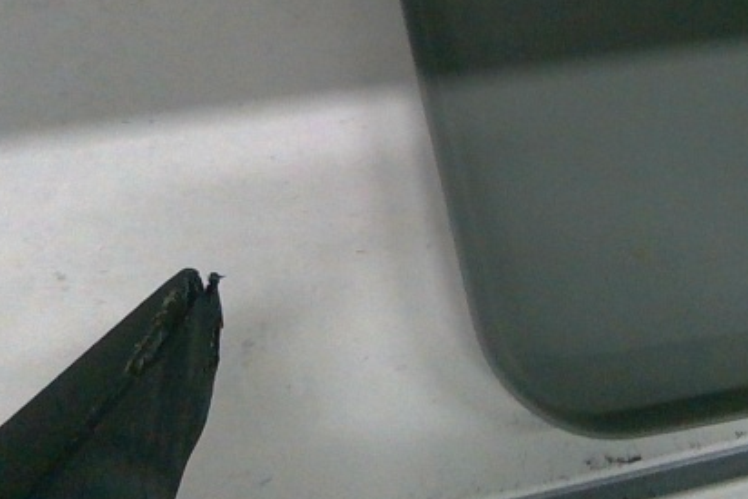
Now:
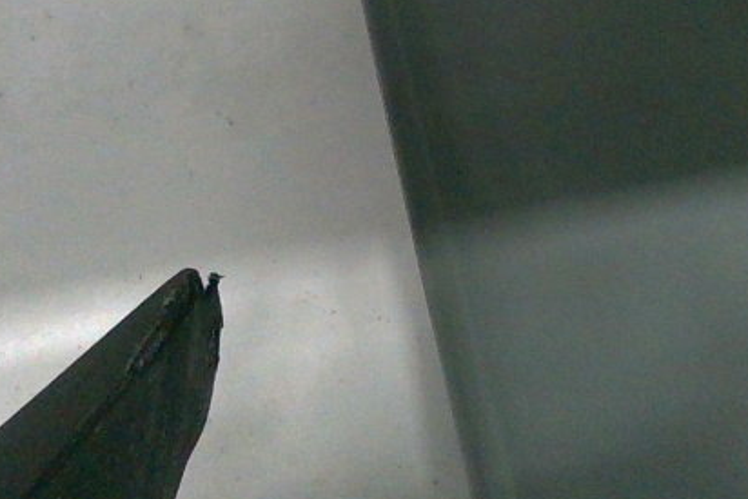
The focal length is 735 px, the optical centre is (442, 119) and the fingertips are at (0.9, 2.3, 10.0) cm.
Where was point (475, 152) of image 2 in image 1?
[464, 37]
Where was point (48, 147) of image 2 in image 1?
[176, 28]
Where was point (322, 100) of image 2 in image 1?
[359, 5]
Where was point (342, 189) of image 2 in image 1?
[372, 58]
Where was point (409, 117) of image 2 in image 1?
[419, 16]
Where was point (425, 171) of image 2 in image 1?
[429, 48]
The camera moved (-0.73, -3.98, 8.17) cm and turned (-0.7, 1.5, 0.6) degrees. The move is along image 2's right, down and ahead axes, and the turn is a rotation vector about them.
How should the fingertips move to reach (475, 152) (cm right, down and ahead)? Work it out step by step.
Same point in image 1: (464, 37)
Lens distortion: small
Without the rotation = (464, 37) rotated by (0.7, -1.5, -0.6) degrees = (444, 28)
Parallax in y = 28 − 152 = -124 px
Pixels from centre = 28 − 119 = -91 px
Depth = (focal length × move down − pixels from centre × move ahead) ÷ parallax = (735 × (-3.98) − (-91) × 8.17) ÷ (-124) = (-2925.3 − (-743.47)) ÷ (-124) = -2181.83 ÷ (-124) = 17.6 cm
Right of the camera = (x − centre x) × depth ÷ focal length = (475 − 442) × 17.6 ÷ 735 = 0.8 cm
Down from the camera = (y − centre y) × depth ÷ focal length = (152 − 119) × 17.6 ÷ 735 = 0.8 cm
Offset = (right, down, depth) − fingertips = (0.8, 0.8, 17.6) − (0.9, 2.3, 10.0) = (-0.1, -1.5, 7.6) cm
Would the fingertips close on that exact spot? no
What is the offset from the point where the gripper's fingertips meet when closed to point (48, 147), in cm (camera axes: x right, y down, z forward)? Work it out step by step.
Same point in image 1: (176, 28)
Lens distortion: small
Without the rotation = (176, 28) rotated by (0.7, -1.5, -0.6) degrees = (153, 21)
Parallax in y = 21 − 147 = -126 px
Pixels from centre = 21 − 119 = -98 px
Depth = (focal length × move down − pixels from centre × move ahead) ÷ parallax = (735 × (-3.98) − (-98) × 8.17) ÷ (-126) = (-2925.3 − (-800.66)) ÷ (-126) = -2124.64 ÷ (-126) = 16.9 cm
Right of the camera = (x − centre x) × depth ÷ focal length = (48 − 442) × 16.9 ÷ 735 = -9.1 cm
Down from the camera = (y − centre y) × depth ÷ focal length = (147 − 119) × 16.9 ÷ 735 = 0.6 cm
Offset = (right, down, depth) − fingertips = (-9.1, 0.6, 16.9) − (0.9, 2.3, 10.0) = (-10.0, -1.7, 6.9) cm
Would the fingertips close on that exact spot? no
